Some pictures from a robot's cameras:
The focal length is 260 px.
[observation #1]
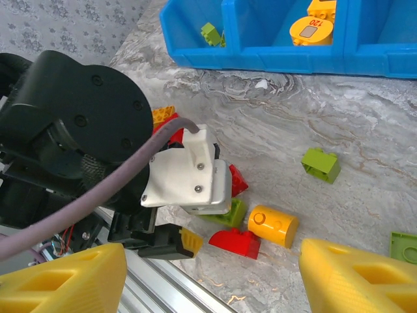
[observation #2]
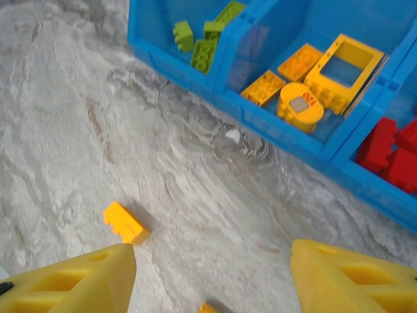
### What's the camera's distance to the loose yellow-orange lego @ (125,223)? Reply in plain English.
Maybe 27.0 cm.

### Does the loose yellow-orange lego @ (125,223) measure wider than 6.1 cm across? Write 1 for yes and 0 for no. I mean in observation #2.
0

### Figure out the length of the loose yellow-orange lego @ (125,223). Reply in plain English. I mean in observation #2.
About 5.5 cm, I think.

